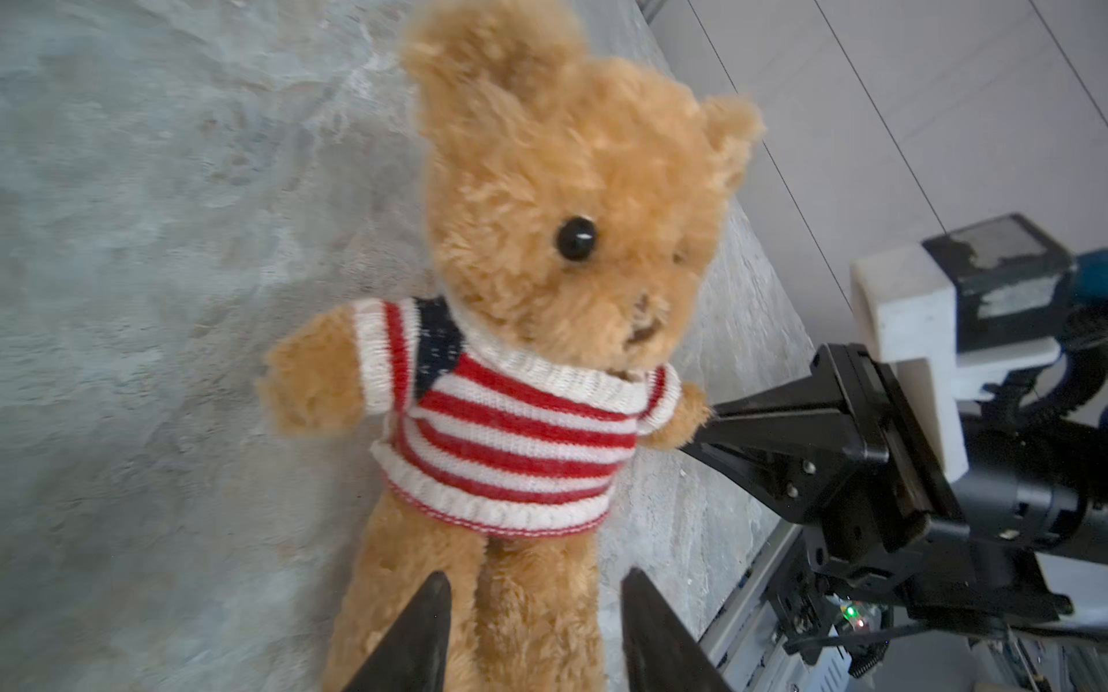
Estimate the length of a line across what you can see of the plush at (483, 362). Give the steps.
Actual size ≈ 17.9 cm
Opposite edges: (338, 306), (685, 441)
Size in pixels = sqrt((685 - 338)^2 + (441 - 306)^2) = 372 px
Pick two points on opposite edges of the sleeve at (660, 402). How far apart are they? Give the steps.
Actual size ≈ 3.4 cm
Opposite edges: (655, 430), (668, 364)
Size in pixels = sqrt((668 - 655)^2 + (430 - 364)^2) = 67 px
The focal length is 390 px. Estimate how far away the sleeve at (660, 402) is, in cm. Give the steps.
Distance = focal length * actual size / size in pixels = 390 * 3.4 / 67 = 19.8 cm
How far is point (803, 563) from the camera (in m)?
0.382
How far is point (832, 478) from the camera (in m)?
0.181
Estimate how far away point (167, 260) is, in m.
0.201
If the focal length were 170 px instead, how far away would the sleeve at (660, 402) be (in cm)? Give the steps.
Distance = focal length * actual size / size in pixels = 170 * 3.4 / 67 = 8.6 cm
